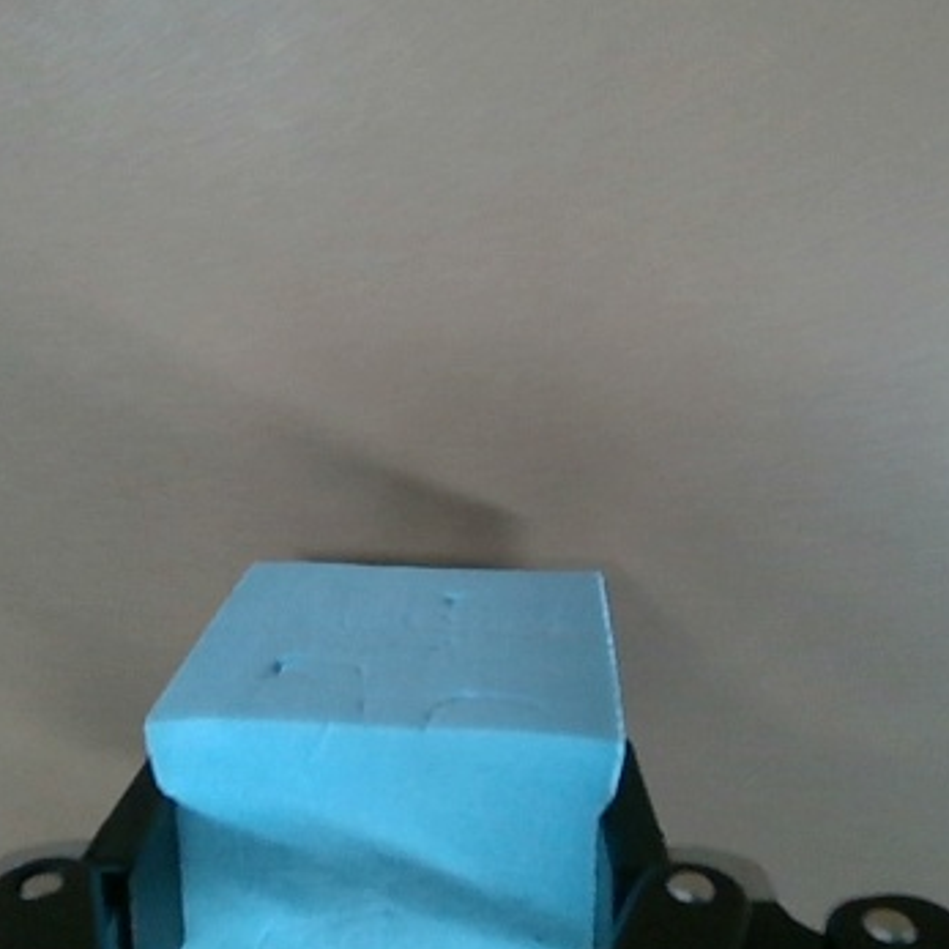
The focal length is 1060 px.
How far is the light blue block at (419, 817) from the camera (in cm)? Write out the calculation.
Actual size ≈ 5.3 cm
Edge pixels: (181, 817), (600, 817)
Size in pixels = 600 - 181 = 419 px
Depth = focal length * actual size / size in pixels = 1060 * 5.3 / 419 = 13.4 cm
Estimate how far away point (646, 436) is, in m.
0.204
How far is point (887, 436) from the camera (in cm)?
20.3
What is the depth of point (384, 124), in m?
0.194
